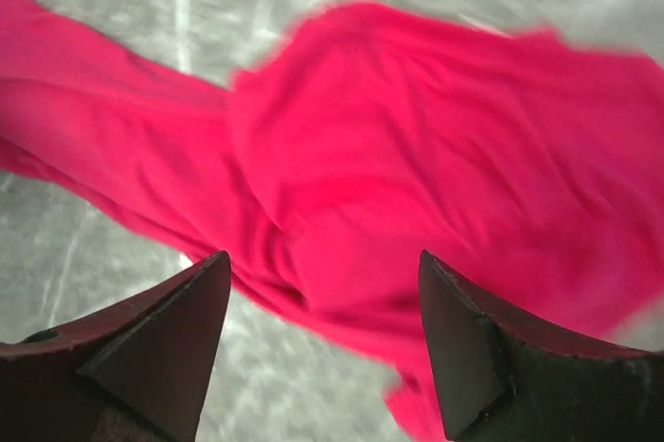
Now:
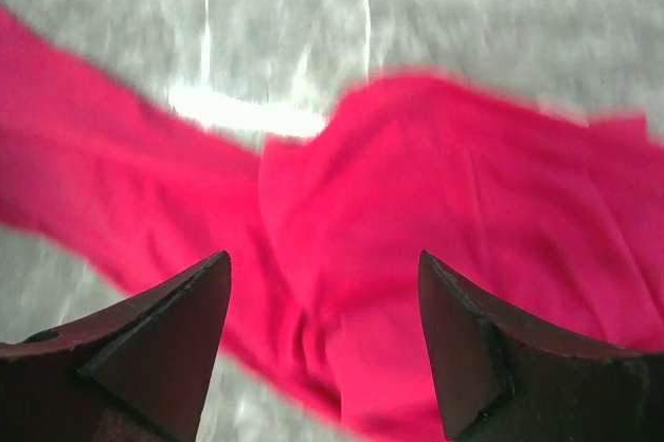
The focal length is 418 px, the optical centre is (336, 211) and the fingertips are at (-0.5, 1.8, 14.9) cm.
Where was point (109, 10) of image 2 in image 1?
out of view
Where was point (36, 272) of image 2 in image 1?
[47, 213]
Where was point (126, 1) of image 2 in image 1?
out of view
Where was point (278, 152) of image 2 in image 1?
[243, 82]
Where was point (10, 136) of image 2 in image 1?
[17, 89]
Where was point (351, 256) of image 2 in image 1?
[309, 170]
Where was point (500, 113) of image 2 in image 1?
[431, 35]
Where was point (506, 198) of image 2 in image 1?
[441, 109]
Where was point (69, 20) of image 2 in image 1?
out of view
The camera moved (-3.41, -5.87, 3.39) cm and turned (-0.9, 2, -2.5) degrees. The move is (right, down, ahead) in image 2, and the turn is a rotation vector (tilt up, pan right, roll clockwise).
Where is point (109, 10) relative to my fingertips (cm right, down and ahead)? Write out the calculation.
Same point in image 1: out of view, so can't triangulate
Depth by eye ~ 25.9 cm
Right of the camera ~ -14.3 cm
Down from the camera ~ -12.7 cm
From the fingertips = (right, down, depth) - fingertips = (-14.3, -12.7, 25.9) - (-0.5, 1.8, 14.9) = (-13.8, -14.5, 11.0) cm
Would the fingertips close on that exact spot? no
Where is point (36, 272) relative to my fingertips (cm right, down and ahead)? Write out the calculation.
Same point in image 1: (47, 213)
Lens distortion: small
With the camera's turn undone = (47, 213) rotated by (0.9, -2, 2.5) degrees = (25, 193)
Disparity in y = 193 - 272 = -79 px
Pixels from centre = 193 - 211 = -18 px
Depth = (focal length * move down - pixels from centre * move ahead) / disparity = (418 * (-5.87) - (-18) * 3.39) / (-79) = (-2453.66 - (-61.02)) / (-79) = -2392.64 / (-79) = 30.3 cm
Right of the camera ~ -22.1 cm
Down from the camera ~ 4.5 cm
From the fingertips = (right, down, depth) - fingertips = (-22.1, 4.5, 30.3) - (-0.5, 1.8, 14.9) = (-21.6, 2.7, 15.4) cm
Would the fingertips close on that exact spot? no
